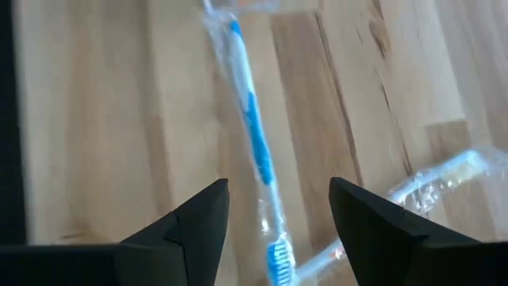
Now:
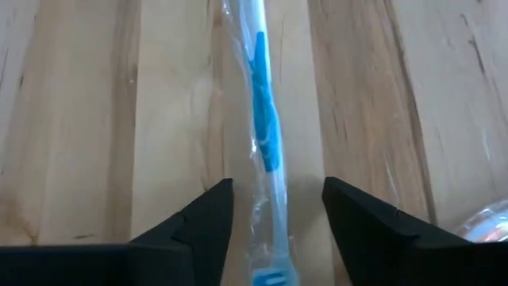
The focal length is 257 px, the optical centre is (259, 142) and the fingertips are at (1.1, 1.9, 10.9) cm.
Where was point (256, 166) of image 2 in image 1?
[258, 182]
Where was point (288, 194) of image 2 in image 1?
[281, 198]
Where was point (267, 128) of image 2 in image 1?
[262, 158]
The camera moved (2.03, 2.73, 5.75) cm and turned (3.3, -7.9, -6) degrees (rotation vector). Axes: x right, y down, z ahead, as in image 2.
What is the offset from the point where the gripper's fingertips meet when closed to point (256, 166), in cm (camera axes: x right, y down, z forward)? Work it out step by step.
Same point in image 1: (258, 182)
Lens distortion: small
Without the rotation = (258, 182) rotated by (-3.3, 7.9, 6) degrees = (289, 199)
Parallax in x = 289 - 256 = 33 px
Pixels from centre = 289 - 259 = 30 px
Depth = (focal length * move right - pixels from centre * move ahead) / parallax = (257 * 2.03 - 30 * 5.75) / 33 = (521.71 - 172.5) / 33 = 349.21 / 33 = 10.6 cm
Right of the camera = (x - centre x) * depth / focal length = (256 - 259) * 10.6 / 257 = -0.1 cm
Down from the camera = (y - centre y) * depth / focal length = (166 - 142) * 10.6 / 257 = 1.0 cm
Offset = (right, down, depth) - fingertips = (-0.1, 1.0, 10.6) - (1.1, 1.9, 10.9) = (-1.2, -0.9, -0.3) cm
Is that point where the fingertips would close? yes
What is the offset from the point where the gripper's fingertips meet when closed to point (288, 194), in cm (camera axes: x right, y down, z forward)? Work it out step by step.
Same point in image 1: (281, 198)
Lens distortion: small
Without the rotation = (281, 198) rotated by (-3.3, 7.9, 6) degrees = (311, 219)
Parallax in y = 219 - 194 = 25 px
Pixels from centre = 219 - 142 = 77 px
Depth = (focal length * move down - pixels from centre * move ahead) / parallax = (257 * 2.73 - 77 * 5.75) / 25 = (701.61 - 442.75) / 25 = 258.86 / 25 = 10.4 cm
Right of the camera = (x - centre x) * depth / focal length = (288 - 259) * 10.4 / 257 = 1.2 cm
Down from the camera = (y - centre y) * depth / focal length = (194 - 142) * 10.4 / 257 = 2.1 cm
Offset = (right, down, depth) - fingertips = (1.2, 2.1, 10.4) - (1.1, 1.9, 10.9) = (0.1, 0.2, -0.5) cm
Is that point where the fingertips would close? yes
